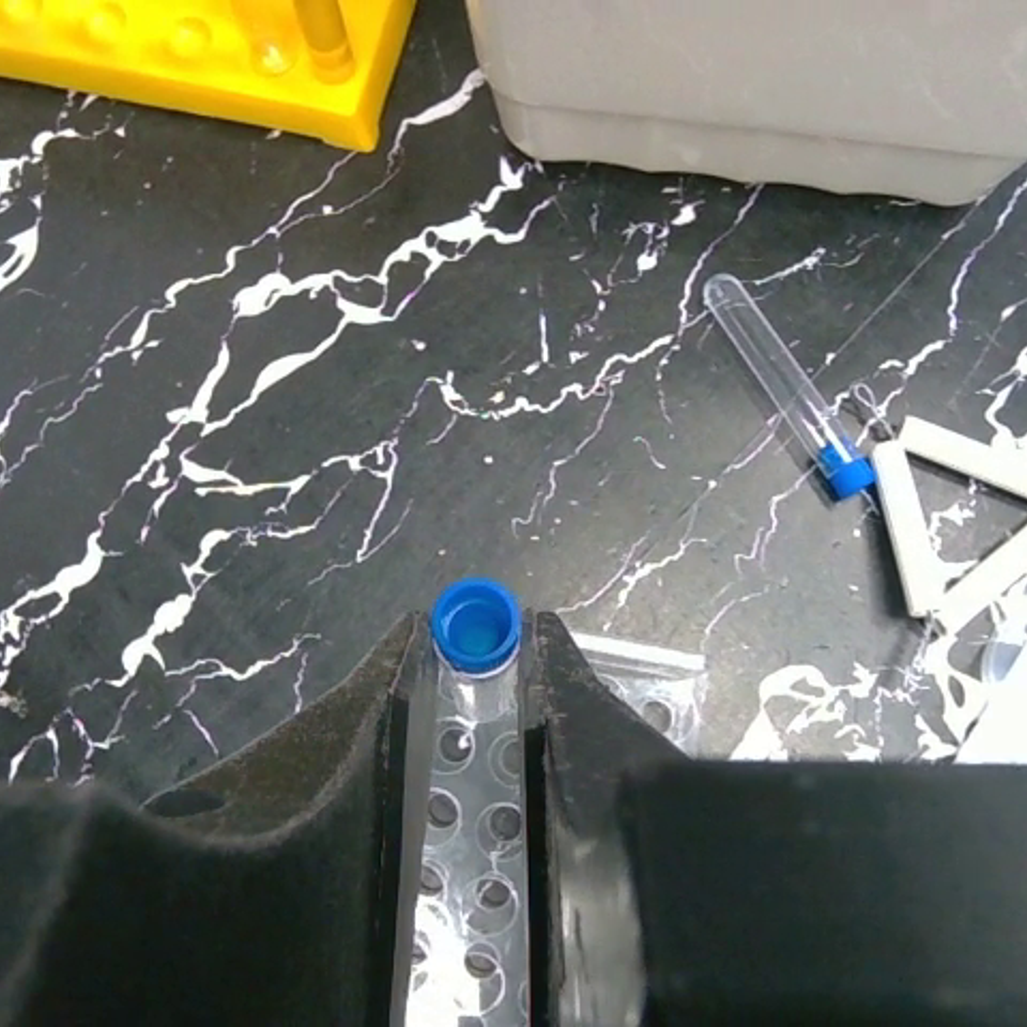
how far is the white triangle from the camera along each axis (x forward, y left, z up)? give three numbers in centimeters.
[29.3, -13.9, 0.2]
